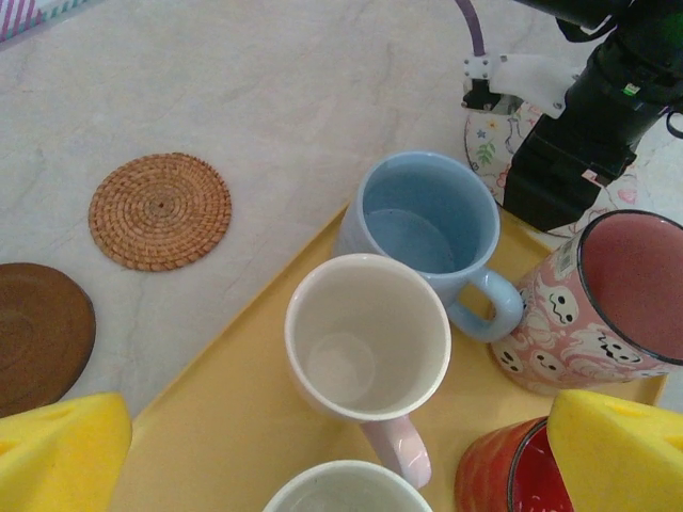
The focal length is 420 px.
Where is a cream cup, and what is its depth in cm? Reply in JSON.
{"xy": [368, 339], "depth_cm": 28.7}
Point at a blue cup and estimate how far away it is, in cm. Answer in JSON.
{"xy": [427, 219], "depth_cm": 33.6}
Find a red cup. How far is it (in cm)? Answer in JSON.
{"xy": [502, 474], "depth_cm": 20.4}
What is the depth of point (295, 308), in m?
0.202
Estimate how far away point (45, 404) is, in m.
0.256
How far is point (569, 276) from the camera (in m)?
0.218
